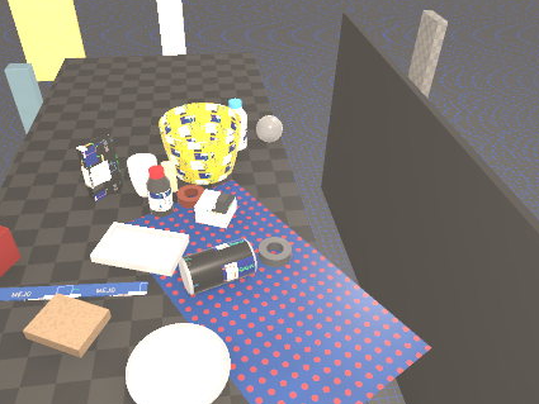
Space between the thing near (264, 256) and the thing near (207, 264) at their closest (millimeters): 25
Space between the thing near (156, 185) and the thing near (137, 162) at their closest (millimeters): 23
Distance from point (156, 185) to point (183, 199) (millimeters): 80
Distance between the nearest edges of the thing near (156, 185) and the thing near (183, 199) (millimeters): 14
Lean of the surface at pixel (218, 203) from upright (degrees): 90
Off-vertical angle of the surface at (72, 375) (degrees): 90
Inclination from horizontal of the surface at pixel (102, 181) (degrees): 90
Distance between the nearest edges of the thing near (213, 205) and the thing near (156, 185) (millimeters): 56
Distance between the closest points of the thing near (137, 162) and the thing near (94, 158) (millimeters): 27
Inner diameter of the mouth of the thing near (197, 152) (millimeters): 173
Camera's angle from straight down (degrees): 51
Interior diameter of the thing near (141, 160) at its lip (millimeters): 57
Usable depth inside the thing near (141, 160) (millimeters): 77
